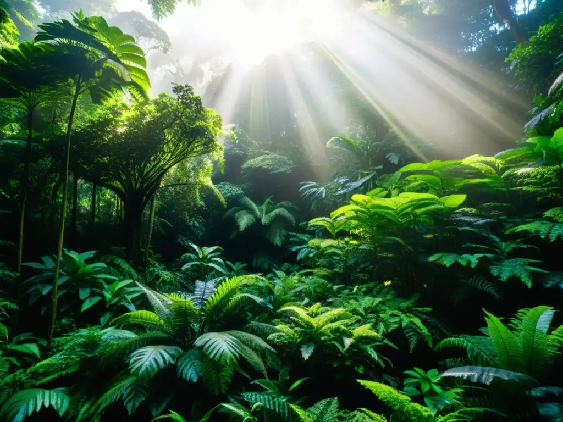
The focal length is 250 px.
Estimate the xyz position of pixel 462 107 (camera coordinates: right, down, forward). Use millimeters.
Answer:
(6414, -3650, 8938)

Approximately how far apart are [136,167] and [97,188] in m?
3.17

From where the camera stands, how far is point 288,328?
86.0 inches

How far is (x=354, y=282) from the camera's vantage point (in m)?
3.28

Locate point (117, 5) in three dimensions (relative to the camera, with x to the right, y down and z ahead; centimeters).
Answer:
(-1603, -2011, 2466)

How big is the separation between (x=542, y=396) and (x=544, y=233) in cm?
155

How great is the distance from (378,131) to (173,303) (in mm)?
7043

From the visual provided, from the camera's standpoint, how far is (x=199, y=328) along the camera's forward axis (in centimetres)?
219

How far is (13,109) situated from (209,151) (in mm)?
3552

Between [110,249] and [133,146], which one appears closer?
[133,146]

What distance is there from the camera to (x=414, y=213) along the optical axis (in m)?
2.92

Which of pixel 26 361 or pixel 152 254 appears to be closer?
pixel 26 361

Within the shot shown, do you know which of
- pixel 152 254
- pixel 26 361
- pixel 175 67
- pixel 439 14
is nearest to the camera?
pixel 26 361

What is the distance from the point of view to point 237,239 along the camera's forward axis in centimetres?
736

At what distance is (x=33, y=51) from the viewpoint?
2.68m

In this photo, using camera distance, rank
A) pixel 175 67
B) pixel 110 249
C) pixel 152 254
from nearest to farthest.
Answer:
1. pixel 110 249
2. pixel 152 254
3. pixel 175 67

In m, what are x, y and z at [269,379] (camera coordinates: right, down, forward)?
(-0.09, 1.35, 2.02)

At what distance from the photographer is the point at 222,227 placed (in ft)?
24.8

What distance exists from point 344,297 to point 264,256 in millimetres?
3745

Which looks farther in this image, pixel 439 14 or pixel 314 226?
pixel 439 14

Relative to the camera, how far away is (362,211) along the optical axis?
119 inches

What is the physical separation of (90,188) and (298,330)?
7.22m

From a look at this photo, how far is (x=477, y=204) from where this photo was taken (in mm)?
3461
